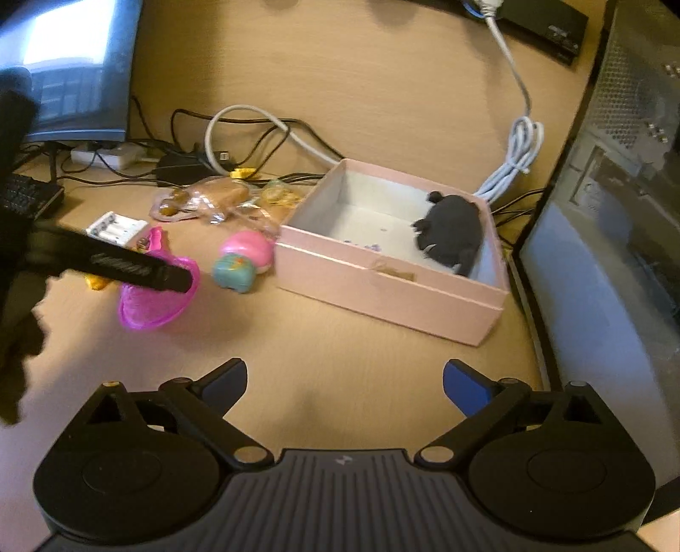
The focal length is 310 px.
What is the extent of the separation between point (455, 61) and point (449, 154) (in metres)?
0.131

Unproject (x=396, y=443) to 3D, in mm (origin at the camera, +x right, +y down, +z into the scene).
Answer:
(37, 110, 207)

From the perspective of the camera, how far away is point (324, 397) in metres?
0.224

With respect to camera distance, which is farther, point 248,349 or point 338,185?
point 338,185

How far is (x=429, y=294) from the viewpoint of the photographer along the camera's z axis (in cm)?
25.4

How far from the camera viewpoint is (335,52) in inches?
12.90

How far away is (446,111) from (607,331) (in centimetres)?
32.1

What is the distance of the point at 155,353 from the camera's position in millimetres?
217

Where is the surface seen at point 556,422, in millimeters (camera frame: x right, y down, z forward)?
(52, 33, 61)

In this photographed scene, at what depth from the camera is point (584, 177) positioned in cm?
28.9

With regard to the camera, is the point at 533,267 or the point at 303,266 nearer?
the point at 303,266

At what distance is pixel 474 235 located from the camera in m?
0.334

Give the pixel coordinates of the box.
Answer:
[382, 289]

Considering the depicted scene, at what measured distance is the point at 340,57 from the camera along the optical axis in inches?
13.05

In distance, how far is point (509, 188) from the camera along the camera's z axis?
1.252 ft

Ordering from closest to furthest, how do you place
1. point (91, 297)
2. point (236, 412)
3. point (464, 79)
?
1. point (236, 412)
2. point (91, 297)
3. point (464, 79)

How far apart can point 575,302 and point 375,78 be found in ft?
1.139

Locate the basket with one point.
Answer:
(153, 306)

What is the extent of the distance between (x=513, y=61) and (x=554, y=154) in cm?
17.0
